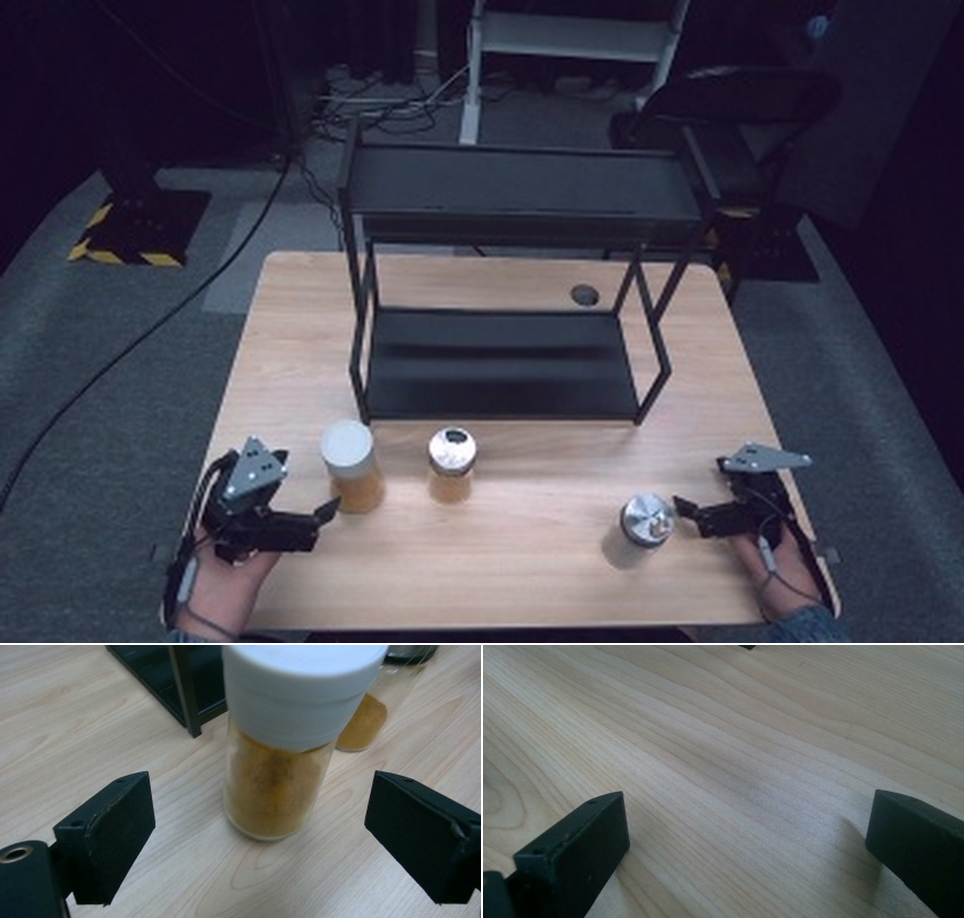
Operator: Based on this photo, what's the distance between the point at [276, 852] and the white-lidded jar at [277, 764]?
Robot: 8.7 cm
Operator: What's the distance from my viewpoint to the white-lidded jar at [277, 764]?
Robot: 12.2 cm
Operator: How far does the camera sit from the point at [142, 818]?
Robot: 8.8 cm
Operator: Please determine how far apart the point at [141, 812] and the point at [412, 850] are.
Robot: 9.0 cm
Operator: Find the distance between the point at [141, 812] and the camera.
Robot: 8.7 cm
Operator: Guess how far the point at [217, 872] is from the lens.
Robot: 17.5 cm
